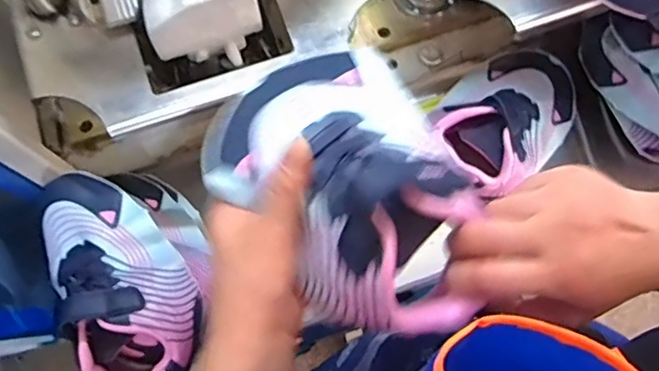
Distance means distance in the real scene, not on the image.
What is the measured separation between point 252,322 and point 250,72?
0.795 feet

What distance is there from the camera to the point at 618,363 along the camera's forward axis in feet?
0.730

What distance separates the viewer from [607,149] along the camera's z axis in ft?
2.340

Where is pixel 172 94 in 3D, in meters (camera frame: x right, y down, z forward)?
(-0.132, -0.077, 0.506)

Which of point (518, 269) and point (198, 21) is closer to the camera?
point (518, 269)

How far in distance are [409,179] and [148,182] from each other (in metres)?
0.389

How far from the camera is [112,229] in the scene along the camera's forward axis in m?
0.522

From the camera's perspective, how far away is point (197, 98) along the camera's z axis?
504 mm

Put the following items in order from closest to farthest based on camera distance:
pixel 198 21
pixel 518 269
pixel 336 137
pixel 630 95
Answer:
pixel 518 269 < pixel 336 137 < pixel 198 21 < pixel 630 95

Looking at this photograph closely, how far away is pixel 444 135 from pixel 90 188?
35.1cm

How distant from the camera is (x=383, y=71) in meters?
0.387

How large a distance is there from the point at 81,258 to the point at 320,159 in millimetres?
279

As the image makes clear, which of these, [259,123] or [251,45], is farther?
[251,45]

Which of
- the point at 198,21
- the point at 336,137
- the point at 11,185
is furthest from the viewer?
the point at 11,185

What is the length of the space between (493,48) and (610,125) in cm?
16.7

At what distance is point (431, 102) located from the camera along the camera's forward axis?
27.49 inches

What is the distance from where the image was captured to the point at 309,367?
664 millimetres

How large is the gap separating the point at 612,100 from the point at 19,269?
62.8 centimetres

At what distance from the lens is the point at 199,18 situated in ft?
1.583

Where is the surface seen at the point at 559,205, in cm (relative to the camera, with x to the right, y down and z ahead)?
(12.9, 1.1, 32.9)

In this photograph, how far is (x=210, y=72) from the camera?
0.524 metres

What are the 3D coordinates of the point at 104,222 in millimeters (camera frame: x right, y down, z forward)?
(-196, 32, 523)
